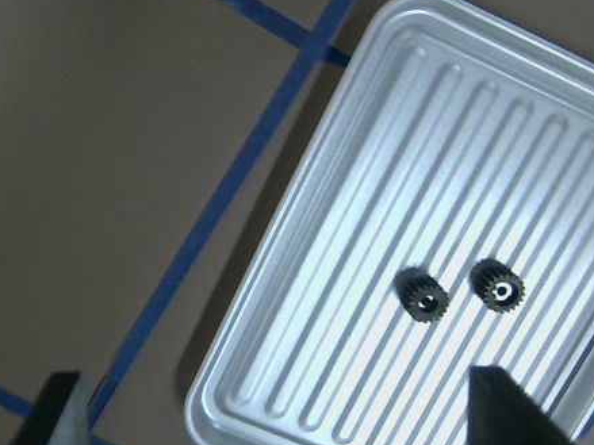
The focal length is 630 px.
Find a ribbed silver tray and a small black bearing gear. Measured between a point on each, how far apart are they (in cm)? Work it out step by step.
Ribbed silver tray: pixel (471, 142), depth ≈ 30.1 cm
Small black bearing gear: pixel (498, 286), depth ≈ 32.0 cm
Difference across the image ≈ 7.5 cm
Depth difference = 32.0 - 30.1 = 1.9 cm
Straight-line distance = √(difference across the image² + depth difference²) = √(7.5² + 1.9²) = 7.7 cm
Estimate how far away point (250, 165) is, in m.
0.308
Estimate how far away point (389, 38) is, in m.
0.292
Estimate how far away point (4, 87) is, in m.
0.296
